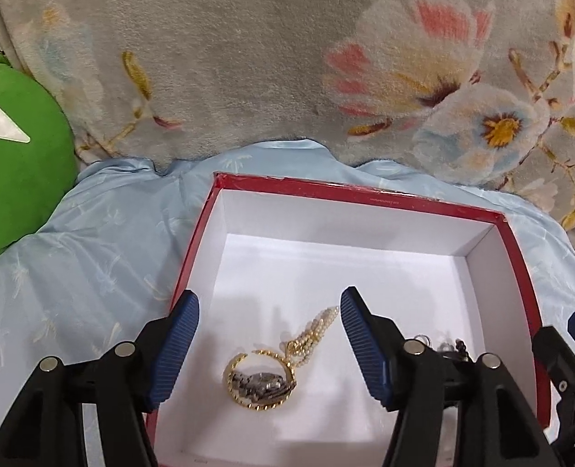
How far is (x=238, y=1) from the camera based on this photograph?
194 millimetres

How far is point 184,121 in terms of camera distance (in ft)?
1.063

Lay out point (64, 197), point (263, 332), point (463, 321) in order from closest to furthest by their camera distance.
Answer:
point (263, 332) < point (463, 321) < point (64, 197)

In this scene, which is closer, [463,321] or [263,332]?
[263,332]

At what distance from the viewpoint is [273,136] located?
35.3 centimetres

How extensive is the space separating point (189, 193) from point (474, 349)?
39.6 cm

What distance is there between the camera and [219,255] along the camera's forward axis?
11.53 inches

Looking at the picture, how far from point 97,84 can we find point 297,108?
26.3cm

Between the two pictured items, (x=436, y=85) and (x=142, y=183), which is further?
(x=142, y=183)

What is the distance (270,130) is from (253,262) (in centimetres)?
17.0

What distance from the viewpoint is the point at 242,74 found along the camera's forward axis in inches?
10.66

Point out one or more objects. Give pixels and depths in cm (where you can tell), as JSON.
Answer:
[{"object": "pearl strand", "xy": [310, 337]}, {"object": "red box", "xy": [365, 192], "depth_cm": 25.6}, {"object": "grey floral blanket", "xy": [268, 36], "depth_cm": 22.8}]

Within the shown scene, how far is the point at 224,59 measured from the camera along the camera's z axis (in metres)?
0.253

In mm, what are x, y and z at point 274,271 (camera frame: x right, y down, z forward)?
(-13, 40, 297)

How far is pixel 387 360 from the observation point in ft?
0.244

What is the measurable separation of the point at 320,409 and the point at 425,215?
21.6cm

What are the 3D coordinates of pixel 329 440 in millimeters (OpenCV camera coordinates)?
(40, 182, 198)

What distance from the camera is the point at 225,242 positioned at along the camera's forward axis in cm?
31.2
